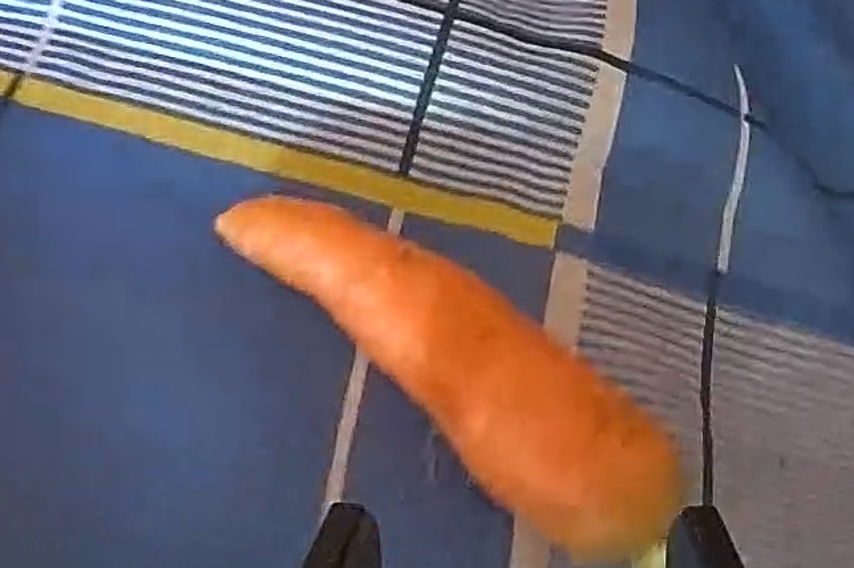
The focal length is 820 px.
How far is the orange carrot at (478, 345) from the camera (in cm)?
15.2
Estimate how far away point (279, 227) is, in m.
0.153
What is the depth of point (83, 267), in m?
0.143
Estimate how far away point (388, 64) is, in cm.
17.9
